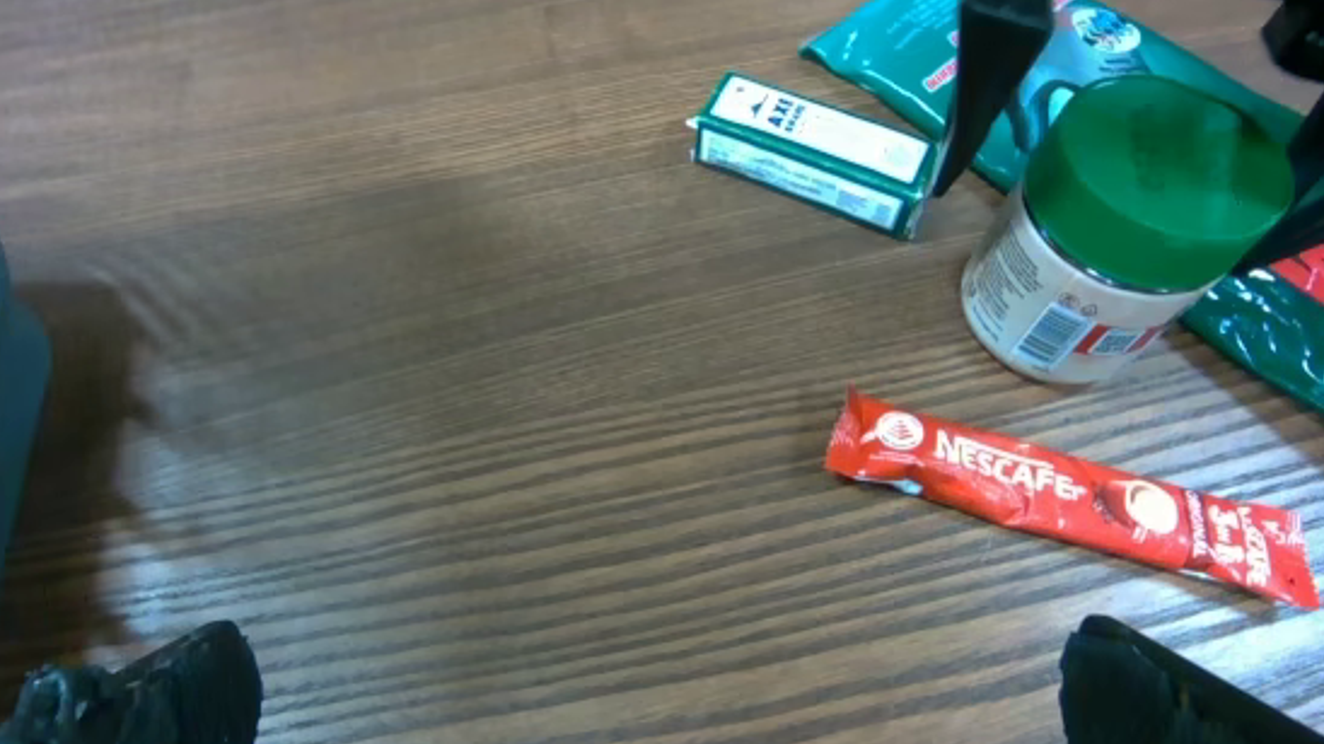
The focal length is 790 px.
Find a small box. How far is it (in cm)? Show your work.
Position in the image: (776, 138)
Opposite edges: (704, 109), (923, 193)
Size in pixels = sqrt((923 - 704)^2 + (193 - 109)^2) = 235 px
Real size ≈ 9.0 cm
Distance = focal length * real size / size in pixels = 790 * 9.0 / 235 = 30.3 cm
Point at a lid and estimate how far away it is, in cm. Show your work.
Position in the image: (1158, 187)
Opposite edges: (1058, 116), (1248, 249)
Size in pixels = sqrt((1248 - 1058)^2 + (249 - 116)^2) = 232 px
Real size ≈ 6.2 cm
Distance = focal length * real size / size in pixels = 790 * 6.2 / 232 = 21.1 cm
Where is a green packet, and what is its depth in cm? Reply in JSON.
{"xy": [1320, 322], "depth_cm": 28.1}
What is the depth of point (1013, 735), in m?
0.222
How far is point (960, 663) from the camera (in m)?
0.231
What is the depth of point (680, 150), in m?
0.330
